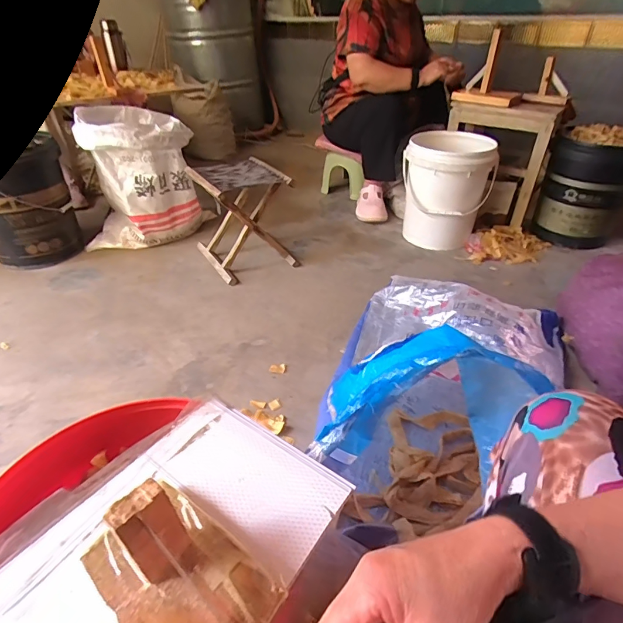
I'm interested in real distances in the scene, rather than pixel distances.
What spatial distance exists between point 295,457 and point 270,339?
0.718m

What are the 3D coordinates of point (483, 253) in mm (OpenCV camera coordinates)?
(594, -199, 1414)

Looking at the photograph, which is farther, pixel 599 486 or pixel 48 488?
pixel 48 488

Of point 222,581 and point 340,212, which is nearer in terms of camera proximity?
point 222,581

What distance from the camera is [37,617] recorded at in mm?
302

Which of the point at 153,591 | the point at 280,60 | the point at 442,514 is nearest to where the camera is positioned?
the point at 153,591

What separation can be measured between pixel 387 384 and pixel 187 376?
61.9cm

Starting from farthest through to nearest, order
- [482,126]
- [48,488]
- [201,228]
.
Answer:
[201,228] → [482,126] → [48,488]

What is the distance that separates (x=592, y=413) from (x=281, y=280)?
103.8 cm

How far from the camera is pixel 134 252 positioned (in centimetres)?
148.4

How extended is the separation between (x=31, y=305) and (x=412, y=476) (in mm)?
1159

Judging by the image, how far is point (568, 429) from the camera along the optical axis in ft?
1.153

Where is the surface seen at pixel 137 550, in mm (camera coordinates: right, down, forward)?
(-117, 161, 276)

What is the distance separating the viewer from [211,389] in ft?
3.167

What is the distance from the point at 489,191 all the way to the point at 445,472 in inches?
43.73

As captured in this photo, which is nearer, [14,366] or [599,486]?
[599,486]

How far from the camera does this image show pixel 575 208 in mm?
1416

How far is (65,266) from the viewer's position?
4.646ft

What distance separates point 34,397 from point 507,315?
3.586 ft

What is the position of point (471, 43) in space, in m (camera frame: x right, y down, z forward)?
(0.707, -1.186, 1.819)

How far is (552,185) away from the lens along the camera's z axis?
1.426 meters

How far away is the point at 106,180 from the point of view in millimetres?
1380

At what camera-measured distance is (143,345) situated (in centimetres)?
107.9
